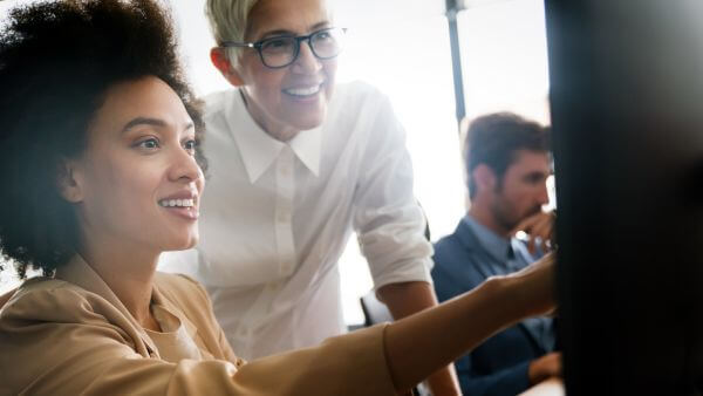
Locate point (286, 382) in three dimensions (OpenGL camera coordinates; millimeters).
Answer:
(-66, -187, -772)

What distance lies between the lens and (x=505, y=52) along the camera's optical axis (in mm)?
3707

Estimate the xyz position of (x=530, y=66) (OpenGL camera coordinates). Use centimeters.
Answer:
(86, 63, -365)

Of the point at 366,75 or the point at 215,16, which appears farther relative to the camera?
the point at 366,75

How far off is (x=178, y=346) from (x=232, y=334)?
0.56 metres

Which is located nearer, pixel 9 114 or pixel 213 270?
pixel 9 114

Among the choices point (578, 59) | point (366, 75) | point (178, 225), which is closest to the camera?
point (578, 59)

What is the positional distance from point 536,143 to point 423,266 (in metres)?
0.50

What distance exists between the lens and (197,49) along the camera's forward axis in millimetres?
3098

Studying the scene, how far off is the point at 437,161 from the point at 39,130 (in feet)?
8.90

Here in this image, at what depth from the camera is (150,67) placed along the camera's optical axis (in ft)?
3.70

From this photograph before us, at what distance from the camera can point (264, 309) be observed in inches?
63.4

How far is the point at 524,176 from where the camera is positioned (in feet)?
5.97

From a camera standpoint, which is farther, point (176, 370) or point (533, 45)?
point (533, 45)

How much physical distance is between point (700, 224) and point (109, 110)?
2.61ft

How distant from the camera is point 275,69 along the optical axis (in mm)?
1393

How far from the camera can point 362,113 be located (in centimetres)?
161

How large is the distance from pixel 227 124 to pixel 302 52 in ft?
0.95

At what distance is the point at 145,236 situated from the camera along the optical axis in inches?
40.9

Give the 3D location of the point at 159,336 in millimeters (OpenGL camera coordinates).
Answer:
(-272, -197, -1080)

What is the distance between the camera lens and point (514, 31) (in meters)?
3.74

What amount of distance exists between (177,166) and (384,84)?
2612 mm

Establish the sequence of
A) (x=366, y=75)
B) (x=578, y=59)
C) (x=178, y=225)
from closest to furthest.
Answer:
(x=578, y=59), (x=178, y=225), (x=366, y=75)
